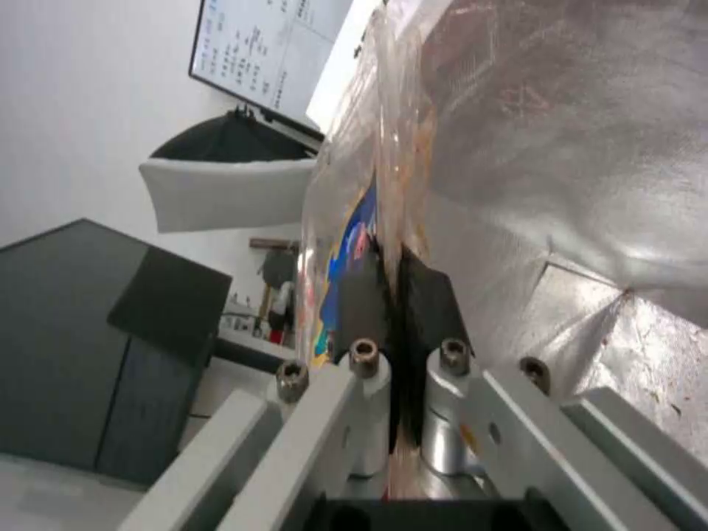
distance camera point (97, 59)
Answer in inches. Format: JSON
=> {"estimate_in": 93.1}
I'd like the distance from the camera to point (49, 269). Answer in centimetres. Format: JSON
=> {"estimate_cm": 102.1}
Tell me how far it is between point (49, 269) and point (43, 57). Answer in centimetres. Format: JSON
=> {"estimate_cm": 199.4}
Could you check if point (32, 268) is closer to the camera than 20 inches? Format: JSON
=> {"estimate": false}
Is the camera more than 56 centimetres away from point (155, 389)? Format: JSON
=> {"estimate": true}
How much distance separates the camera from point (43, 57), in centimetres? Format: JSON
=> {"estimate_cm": 230.8}
